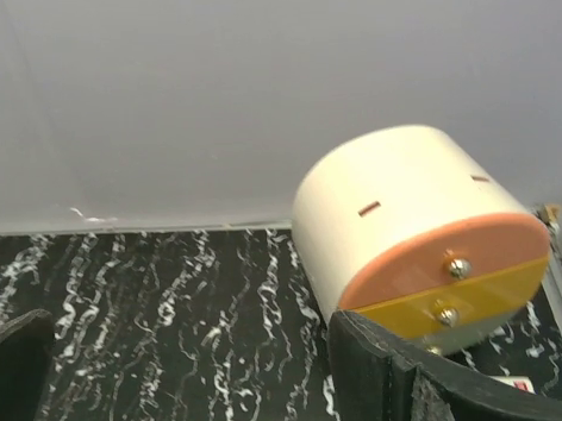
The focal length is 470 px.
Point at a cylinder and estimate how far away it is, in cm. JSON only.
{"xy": [405, 226], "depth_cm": 42.6}
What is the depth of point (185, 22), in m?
0.60
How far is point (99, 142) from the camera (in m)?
0.76
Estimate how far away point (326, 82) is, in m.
0.64
